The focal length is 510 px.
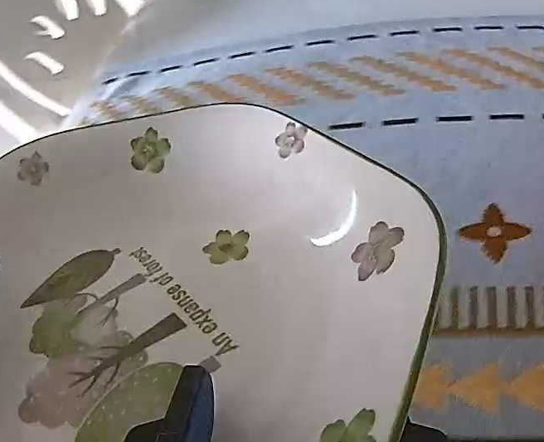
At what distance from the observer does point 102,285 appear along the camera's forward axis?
0.570 ft

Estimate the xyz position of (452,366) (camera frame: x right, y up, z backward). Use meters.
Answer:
(0.088, -0.070, -0.231)

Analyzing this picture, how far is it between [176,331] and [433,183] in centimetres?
20.6

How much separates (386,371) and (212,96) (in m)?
0.362

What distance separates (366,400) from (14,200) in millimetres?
158

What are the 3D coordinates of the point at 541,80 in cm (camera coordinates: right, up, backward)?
(20.0, 10.7, -33.4)

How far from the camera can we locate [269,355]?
139mm

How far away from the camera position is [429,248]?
12.6 cm

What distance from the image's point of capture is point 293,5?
1.654 ft

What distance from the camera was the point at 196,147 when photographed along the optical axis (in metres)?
0.194

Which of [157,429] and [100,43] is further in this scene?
[100,43]

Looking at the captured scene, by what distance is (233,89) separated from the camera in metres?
0.432

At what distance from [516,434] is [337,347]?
0.442 feet

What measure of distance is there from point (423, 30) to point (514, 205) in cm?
20.8

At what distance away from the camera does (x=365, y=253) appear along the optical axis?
14.4cm

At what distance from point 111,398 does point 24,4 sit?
1.971 feet

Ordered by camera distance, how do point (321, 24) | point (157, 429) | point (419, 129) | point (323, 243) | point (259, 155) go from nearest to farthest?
point (157, 429), point (323, 243), point (259, 155), point (419, 129), point (321, 24)

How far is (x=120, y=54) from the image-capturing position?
0.556 m

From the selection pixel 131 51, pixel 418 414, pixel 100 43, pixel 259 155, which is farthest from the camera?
pixel 100 43

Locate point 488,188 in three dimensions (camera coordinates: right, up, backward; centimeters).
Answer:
(13.0, 2.1, -29.0)

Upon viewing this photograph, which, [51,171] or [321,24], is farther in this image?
[321,24]

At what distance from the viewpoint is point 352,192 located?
15.7 centimetres

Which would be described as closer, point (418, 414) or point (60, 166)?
point (60, 166)
